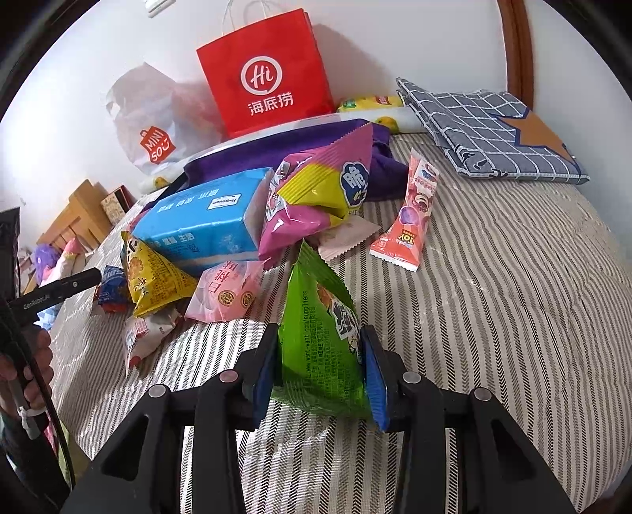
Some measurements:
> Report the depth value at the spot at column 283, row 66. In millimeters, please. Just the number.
325
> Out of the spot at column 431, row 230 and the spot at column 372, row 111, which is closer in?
spot at column 431, row 230
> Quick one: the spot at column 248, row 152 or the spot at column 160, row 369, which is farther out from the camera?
spot at column 248, row 152
